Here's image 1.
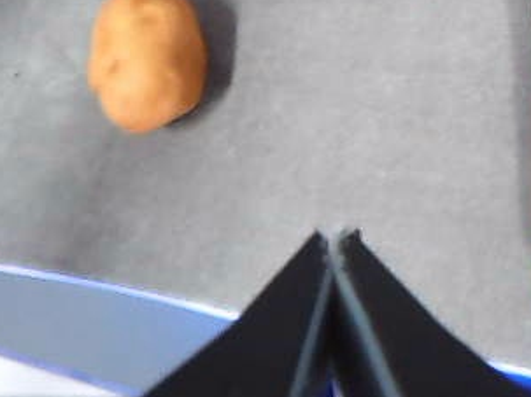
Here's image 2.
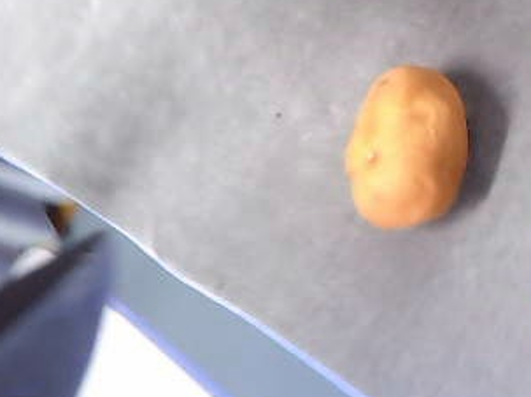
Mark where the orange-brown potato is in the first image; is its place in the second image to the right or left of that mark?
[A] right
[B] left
A

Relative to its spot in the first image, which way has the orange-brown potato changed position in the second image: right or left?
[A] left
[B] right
B

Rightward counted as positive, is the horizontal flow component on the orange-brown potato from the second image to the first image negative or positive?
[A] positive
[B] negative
B

